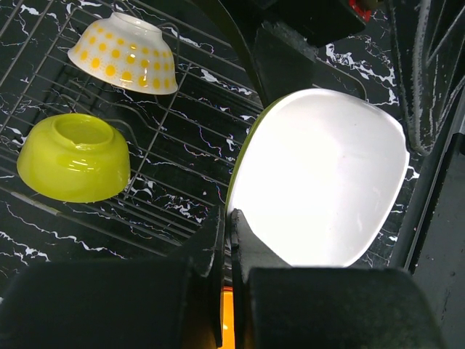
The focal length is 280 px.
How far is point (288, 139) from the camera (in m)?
0.137
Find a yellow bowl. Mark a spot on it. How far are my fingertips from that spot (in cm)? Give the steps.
Where the fingertips would meet: pixel (229, 214), depth ≈ 14.9 cm
Yellow bowl: pixel (73, 160), depth ≈ 27.0 cm
Ahead = object depth - fingertip depth = 27.0 - 14.9 = 12.1 cm
Right of the fingertips ≈ -15.2 cm
Down from the fingertips ≈ -3.5 cm
Distance = sqrt(ahead^2 + right^2 + down^2) = sqrt(12.1^2 + (-15.2)^2 + (-3.5)^2) = 19.7 cm
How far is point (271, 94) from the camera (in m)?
0.176
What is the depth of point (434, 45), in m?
0.105
